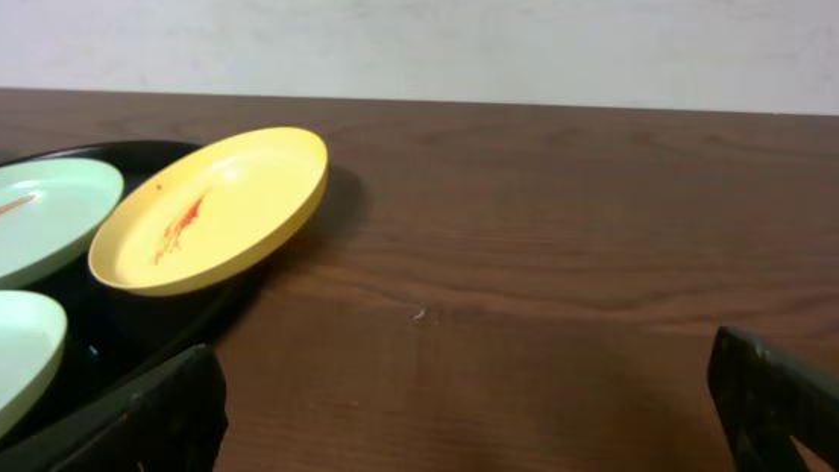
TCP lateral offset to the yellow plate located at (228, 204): Left by 17.9 cm
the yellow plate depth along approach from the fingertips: 28.0 cm
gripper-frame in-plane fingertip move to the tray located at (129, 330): Left by 20.1 cm and down by 13.0 cm
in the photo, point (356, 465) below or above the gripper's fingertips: Below
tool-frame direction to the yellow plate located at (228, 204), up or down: Down
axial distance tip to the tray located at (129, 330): 16.9 cm
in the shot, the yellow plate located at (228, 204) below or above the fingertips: Above
